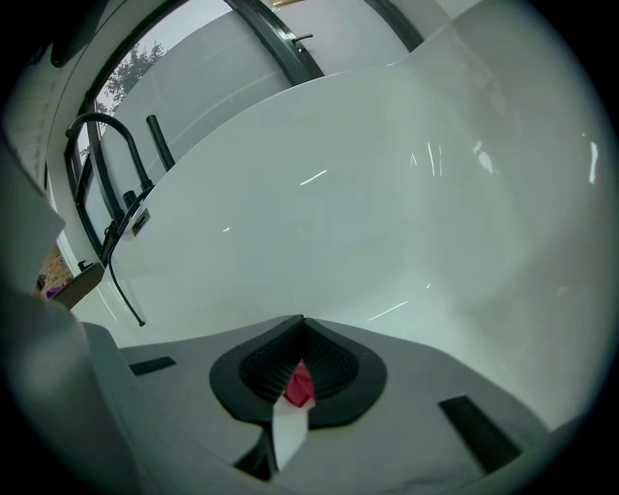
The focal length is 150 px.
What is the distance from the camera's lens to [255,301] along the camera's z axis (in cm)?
28.5

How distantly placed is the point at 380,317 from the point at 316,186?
0.989 feet

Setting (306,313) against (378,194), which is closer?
(378,194)

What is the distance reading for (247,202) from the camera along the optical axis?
23.8 cm

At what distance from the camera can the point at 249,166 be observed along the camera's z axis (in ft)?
0.73

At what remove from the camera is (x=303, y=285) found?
0.28m

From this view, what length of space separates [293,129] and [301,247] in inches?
8.11

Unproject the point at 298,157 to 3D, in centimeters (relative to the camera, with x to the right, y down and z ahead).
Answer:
(-1.7, -15.0, 21.9)

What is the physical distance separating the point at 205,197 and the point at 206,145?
0.10 meters

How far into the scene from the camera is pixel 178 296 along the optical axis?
0.937ft

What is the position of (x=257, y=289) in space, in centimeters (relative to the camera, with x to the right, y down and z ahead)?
(-10.2, 8.5, 27.8)

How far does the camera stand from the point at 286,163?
222mm

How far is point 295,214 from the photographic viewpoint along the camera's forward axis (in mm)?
244

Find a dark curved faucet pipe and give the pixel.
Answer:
(132, 146)

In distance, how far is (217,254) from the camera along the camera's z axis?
0.26 meters

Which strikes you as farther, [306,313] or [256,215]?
[306,313]

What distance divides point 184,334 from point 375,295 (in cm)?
53.6

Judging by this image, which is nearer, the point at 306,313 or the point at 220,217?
the point at 220,217
